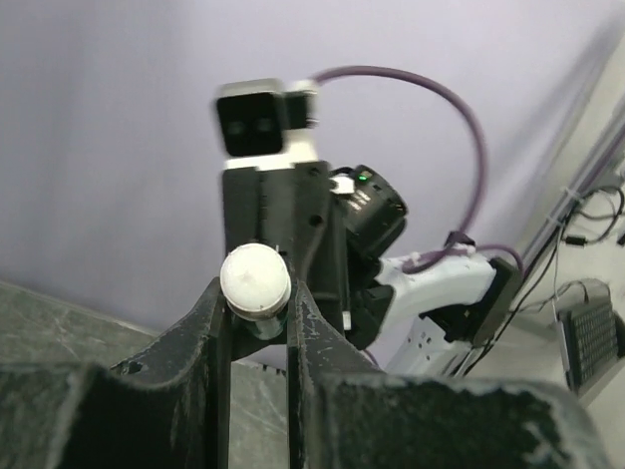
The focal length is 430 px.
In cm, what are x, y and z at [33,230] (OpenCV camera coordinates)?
(-54.8, -0.9, 80.3)

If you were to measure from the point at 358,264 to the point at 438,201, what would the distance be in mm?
551

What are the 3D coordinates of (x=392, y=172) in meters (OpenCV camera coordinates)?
(0.151, -0.119, 0.838)

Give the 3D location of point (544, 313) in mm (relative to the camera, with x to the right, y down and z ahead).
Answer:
(476, 163, 914)

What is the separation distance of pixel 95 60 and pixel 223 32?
22.3cm

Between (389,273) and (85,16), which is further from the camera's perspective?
(85,16)

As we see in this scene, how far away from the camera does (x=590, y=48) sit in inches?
31.01

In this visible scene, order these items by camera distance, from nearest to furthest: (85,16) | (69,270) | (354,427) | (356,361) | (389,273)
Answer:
(354,427) → (356,361) → (389,273) → (85,16) → (69,270)

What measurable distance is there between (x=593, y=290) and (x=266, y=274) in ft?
3.28

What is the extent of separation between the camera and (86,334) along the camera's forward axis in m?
0.77

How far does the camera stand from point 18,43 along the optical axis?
0.68 metres

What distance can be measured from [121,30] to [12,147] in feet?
0.98

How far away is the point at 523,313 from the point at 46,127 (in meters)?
0.99

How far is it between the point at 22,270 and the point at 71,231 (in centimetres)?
14.9

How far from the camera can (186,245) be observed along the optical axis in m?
0.83

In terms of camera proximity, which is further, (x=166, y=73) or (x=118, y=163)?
(x=118, y=163)

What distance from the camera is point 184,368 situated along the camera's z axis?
0.07m

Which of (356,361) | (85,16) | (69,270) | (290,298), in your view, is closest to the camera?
(356,361)

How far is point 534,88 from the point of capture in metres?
0.80

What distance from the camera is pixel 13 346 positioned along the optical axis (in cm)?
67.5

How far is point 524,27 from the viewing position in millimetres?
759

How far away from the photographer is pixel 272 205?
236 mm

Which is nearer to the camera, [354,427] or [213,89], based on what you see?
[354,427]
